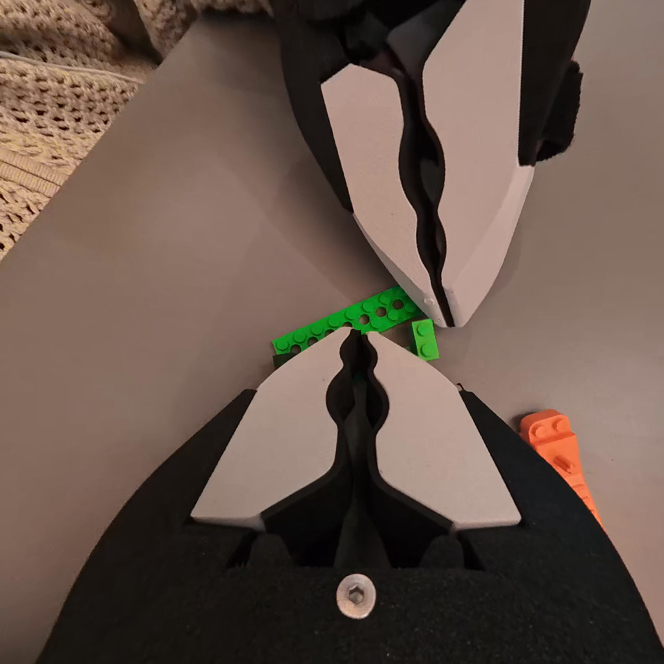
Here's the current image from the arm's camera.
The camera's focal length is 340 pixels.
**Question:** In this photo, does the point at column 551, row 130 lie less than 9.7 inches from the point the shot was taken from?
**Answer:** yes

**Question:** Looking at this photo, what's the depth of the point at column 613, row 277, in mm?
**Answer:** about 140 millimetres

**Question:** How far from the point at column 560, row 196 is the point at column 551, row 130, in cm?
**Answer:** about 6.2 centimetres

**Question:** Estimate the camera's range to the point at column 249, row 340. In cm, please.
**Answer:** about 15.5 centimetres

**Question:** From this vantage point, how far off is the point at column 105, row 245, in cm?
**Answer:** about 17.9 centimetres

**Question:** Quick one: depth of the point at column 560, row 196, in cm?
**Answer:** about 15.4 centimetres

